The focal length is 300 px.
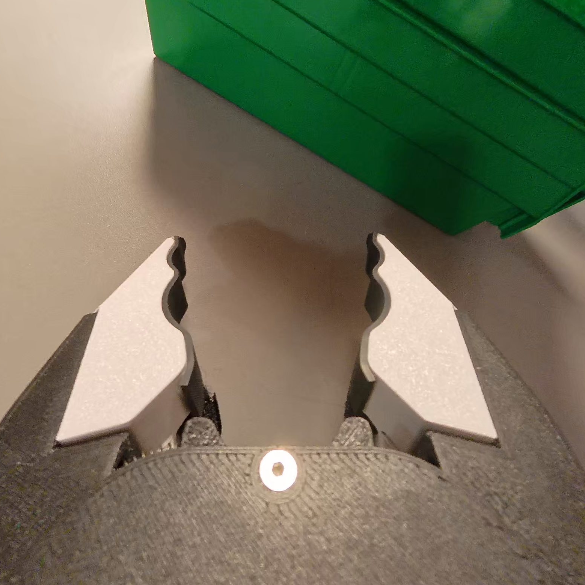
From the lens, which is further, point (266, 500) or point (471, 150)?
point (471, 150)

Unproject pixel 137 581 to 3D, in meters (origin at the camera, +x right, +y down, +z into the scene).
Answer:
(-0.020, 0.037, 0.042)

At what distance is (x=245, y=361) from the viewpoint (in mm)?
156

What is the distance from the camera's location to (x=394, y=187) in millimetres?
211

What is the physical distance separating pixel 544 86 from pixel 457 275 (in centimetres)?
12.5

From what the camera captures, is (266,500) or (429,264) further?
(429,264)

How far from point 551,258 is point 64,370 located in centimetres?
34.8

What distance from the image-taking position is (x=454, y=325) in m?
0.087

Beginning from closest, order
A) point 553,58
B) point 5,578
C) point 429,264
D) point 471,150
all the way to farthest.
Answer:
point 5,578, point 553,58, point 471,150, point 429,264

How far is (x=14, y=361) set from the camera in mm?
123

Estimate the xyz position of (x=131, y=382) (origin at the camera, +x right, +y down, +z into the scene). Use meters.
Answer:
(-0.037, 0.020, 0.069)

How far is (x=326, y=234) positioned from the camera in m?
0.201

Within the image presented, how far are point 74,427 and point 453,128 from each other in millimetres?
200

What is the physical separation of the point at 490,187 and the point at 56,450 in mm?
224

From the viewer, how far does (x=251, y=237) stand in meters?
0.181

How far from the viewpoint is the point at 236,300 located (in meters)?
0.165

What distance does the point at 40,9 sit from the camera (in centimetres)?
18.3

